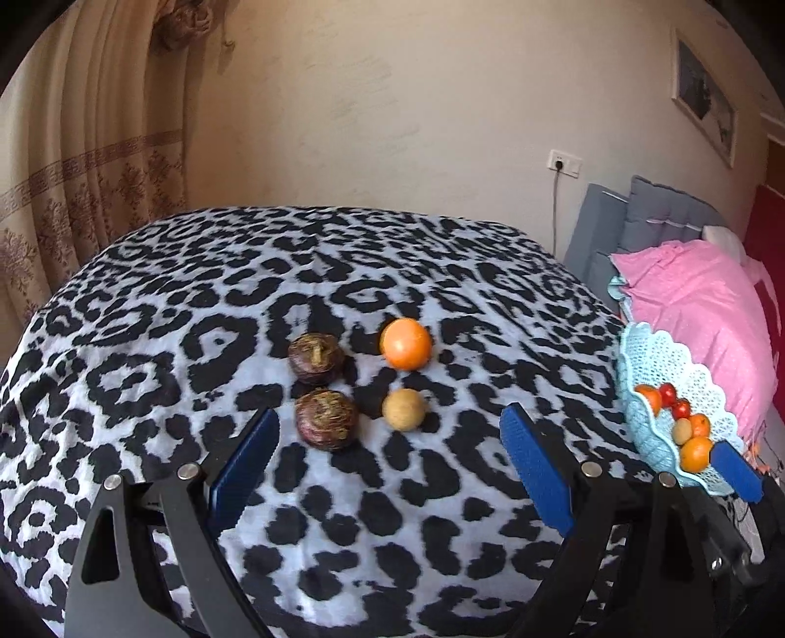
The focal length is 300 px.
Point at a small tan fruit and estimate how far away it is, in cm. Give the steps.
Position in the image: (405, 406)
Edge pixels: (389, 393), (419, 424)
Size in pixels = √((419 - 389)² + (424 - 393)²) = 43 px
True size ≈ 2.7 cm
Distance = focal length × true size / size in pixels = 300 × 2.7 / 43 = 18.8 cm
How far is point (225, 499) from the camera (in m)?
0.063
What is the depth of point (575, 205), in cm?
111.7
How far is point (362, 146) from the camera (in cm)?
94.0
